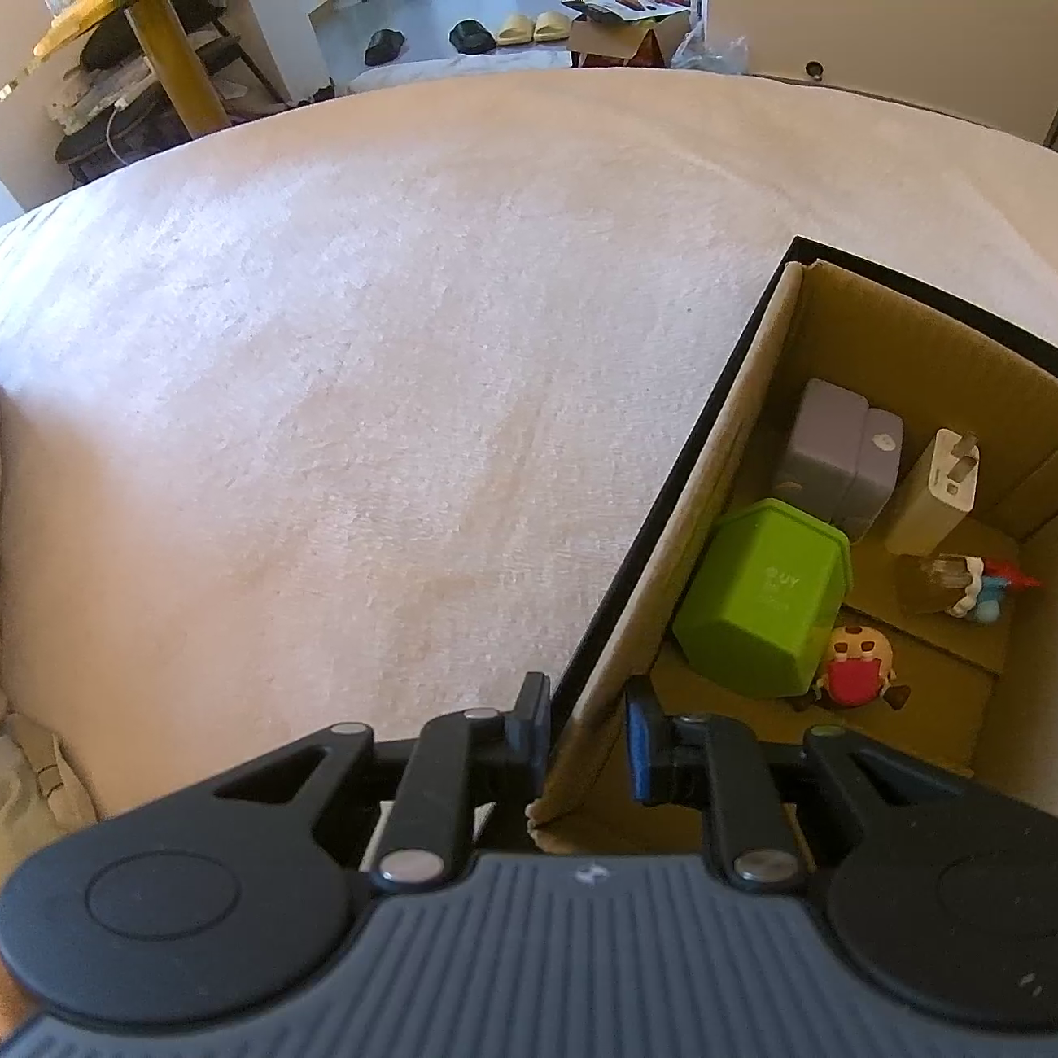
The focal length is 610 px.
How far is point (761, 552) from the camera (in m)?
0.175
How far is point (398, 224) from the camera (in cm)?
33.0
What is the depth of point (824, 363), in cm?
19.8
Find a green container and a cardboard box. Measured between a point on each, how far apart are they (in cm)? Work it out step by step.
Green container: pixel (771, 582), depth ~ 17.1 cm
Cardboard box: pixel (631, 41), depth ~ 92.5 cm
Difference across the image ~ 104.7 cm
Depth difference = 92.5 - 17.1 = 75.4 cm
Total distance = sqrt(difference across the image**2 + depth difference**2) = sqrt(104.7**2 + 75.4**2) = 129.0 cm
